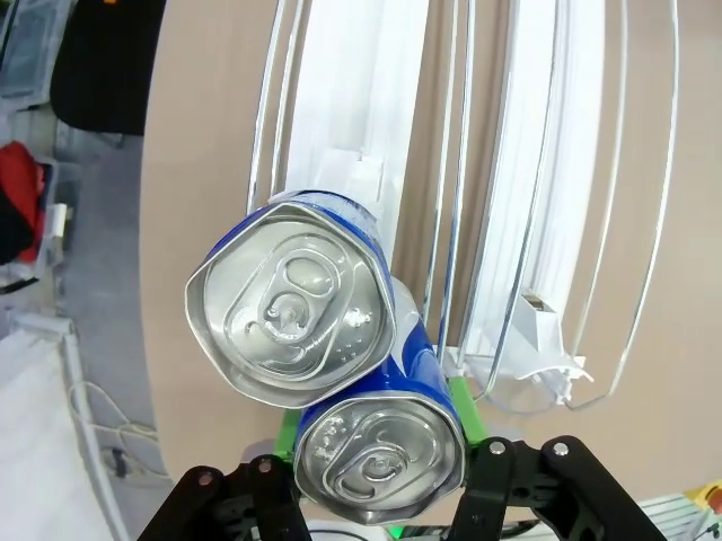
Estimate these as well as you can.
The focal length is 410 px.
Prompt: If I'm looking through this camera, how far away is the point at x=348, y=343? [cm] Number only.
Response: 10.2

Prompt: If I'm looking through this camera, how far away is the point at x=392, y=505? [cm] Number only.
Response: 11.2

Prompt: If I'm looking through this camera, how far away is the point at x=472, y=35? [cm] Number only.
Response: 19.6

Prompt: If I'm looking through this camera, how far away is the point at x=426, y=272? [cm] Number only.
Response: 23.8

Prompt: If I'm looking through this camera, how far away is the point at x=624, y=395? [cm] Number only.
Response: 27.5

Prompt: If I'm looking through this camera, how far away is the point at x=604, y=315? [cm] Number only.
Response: 25.4

